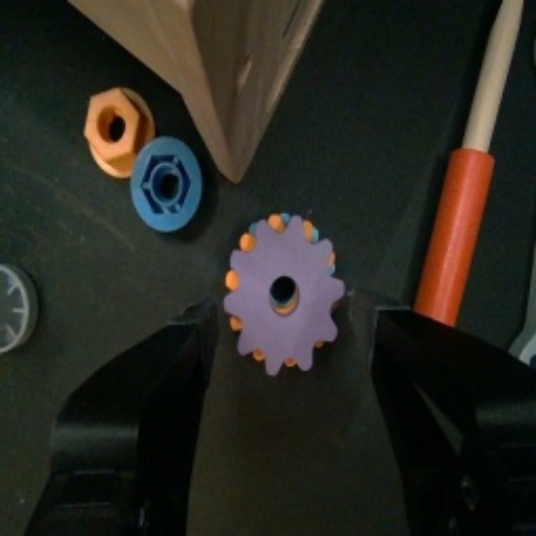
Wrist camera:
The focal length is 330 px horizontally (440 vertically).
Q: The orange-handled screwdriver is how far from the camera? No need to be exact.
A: 6 inches
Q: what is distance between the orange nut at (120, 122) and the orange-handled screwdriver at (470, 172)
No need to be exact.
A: 7 inches
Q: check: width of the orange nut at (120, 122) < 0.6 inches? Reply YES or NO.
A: NO
